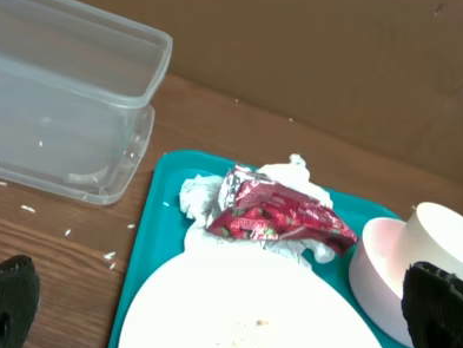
By how much, and which way, is the teal tray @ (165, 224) off to the side of the gripper in inches?
Roughly 2.0 inches left for the teal tray.
How much further along its pointing direction must the tool tip go to reach the level of the teal tray in inches?
About 7.7 inches.
